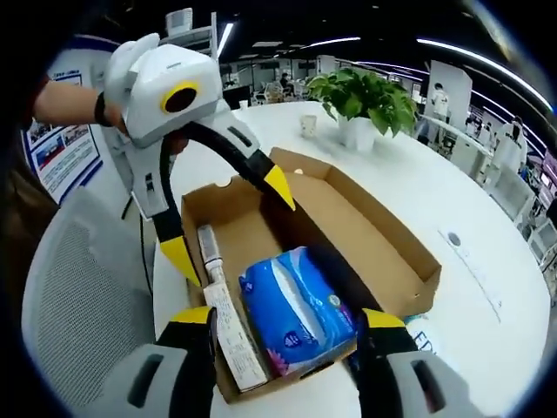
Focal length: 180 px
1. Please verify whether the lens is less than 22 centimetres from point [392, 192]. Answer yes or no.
No
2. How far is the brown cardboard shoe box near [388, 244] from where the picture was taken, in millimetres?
266 millimetres
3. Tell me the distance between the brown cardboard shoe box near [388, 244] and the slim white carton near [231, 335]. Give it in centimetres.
26 centimetres
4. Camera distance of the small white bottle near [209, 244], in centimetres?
27 centimetres
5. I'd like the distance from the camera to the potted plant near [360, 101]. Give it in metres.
0.41 metres
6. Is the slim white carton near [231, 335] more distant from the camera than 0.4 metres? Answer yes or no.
No
